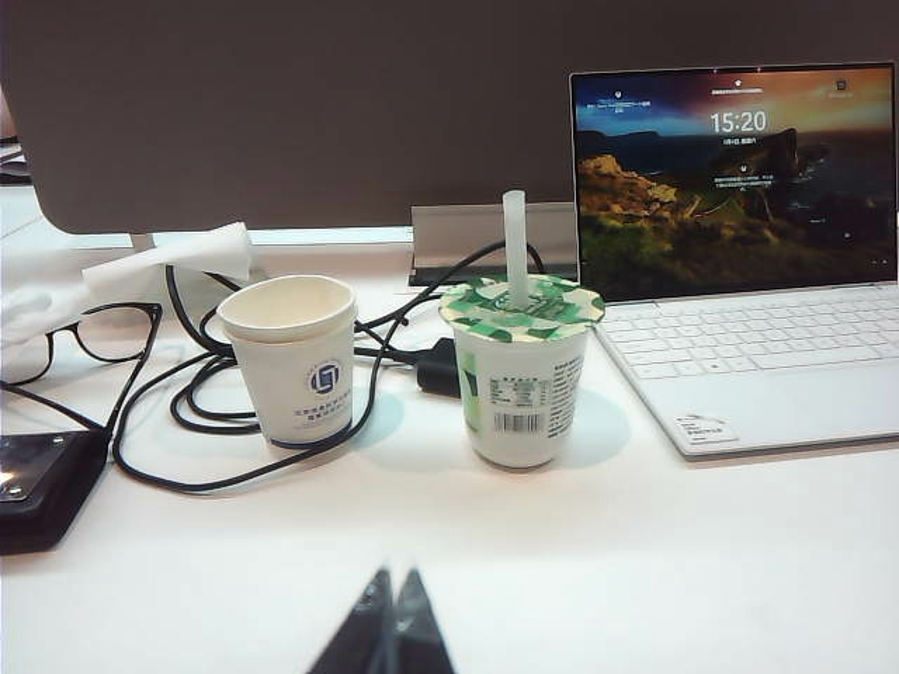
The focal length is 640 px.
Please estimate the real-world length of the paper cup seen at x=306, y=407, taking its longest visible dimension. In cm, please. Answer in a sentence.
The actual length of the paper cup seen at x=306, y=407 is close to 10.1 cm.
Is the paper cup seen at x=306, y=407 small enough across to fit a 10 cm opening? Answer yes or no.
Yes.
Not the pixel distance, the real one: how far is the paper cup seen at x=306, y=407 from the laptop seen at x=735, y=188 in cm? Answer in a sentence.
The direct distance between the paper cup seen at x=306, y=407 and the laptop seen at x=735, y=188 works out to 42.2 cm.
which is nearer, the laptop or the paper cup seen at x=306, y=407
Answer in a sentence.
Checking the laptop against the paper cup seen at x=306, y=407, the one with less depth is the paper cup.
